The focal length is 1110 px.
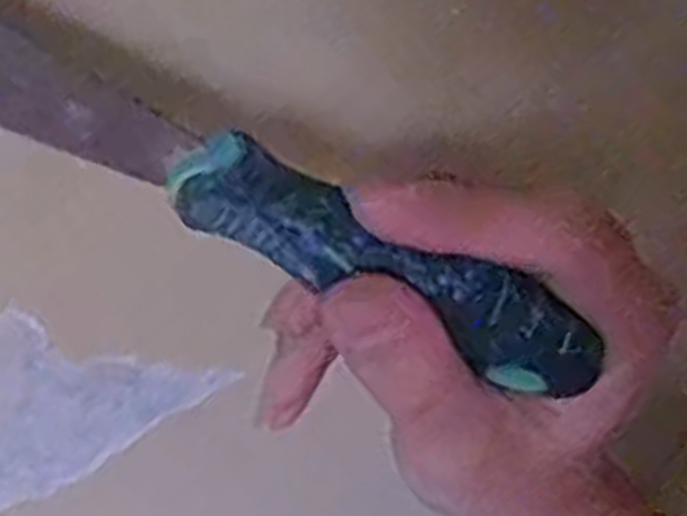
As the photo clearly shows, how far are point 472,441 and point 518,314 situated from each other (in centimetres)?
4.8

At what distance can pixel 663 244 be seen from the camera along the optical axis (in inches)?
12.67

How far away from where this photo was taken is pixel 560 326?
25.4 centimetres

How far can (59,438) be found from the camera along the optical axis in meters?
0.414

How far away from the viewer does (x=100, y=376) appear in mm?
399

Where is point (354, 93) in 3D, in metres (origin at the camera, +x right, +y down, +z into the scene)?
(0.003, -0.047, 0.317)

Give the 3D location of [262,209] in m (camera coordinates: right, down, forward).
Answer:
(-0.017, -0.011, 0.240)

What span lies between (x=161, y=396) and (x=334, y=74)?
16.8 cm

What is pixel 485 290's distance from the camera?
24.6 centimetres

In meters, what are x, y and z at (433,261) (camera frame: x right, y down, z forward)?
(0.020, 0.001, 0.241)

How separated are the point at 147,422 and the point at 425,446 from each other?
177mm

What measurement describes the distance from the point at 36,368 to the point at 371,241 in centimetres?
18.0

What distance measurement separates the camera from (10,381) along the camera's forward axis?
1.234ft

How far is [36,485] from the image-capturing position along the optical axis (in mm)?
426

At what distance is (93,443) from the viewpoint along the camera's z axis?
424mm

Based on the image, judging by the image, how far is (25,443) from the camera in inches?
16.01

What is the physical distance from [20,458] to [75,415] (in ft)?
0.083
